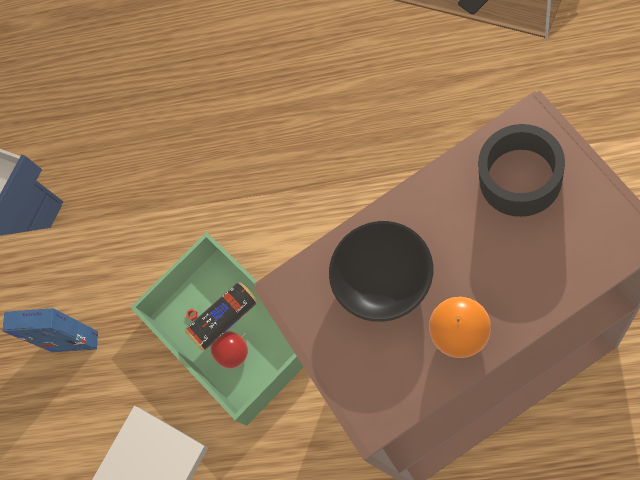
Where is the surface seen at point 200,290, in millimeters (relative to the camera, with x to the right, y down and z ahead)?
(-232, 98, 1665)

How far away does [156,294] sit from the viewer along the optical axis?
5.338 feet

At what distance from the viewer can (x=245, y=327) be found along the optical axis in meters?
1.621

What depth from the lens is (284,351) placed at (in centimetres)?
159.0

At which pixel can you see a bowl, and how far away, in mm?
[381,271], 1016 mm

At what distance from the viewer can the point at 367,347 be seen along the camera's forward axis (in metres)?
0.994

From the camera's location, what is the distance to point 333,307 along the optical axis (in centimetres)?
101.8

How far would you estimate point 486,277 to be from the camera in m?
0.992

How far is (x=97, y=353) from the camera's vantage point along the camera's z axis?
1.668 m

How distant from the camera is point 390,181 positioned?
166.2 cm

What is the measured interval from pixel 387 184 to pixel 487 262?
680 millimetres

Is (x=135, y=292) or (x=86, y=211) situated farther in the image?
(x=86, y=211)

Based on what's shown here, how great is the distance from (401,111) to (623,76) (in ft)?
2.170

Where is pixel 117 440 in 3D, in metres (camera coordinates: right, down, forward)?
(-0.372, 0.368, 1.576)

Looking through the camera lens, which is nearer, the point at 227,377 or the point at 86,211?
the point at 227,377

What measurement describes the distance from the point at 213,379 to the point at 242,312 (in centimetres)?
15.1

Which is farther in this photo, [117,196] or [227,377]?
[117,196]

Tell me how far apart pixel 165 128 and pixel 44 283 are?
3.782 ft
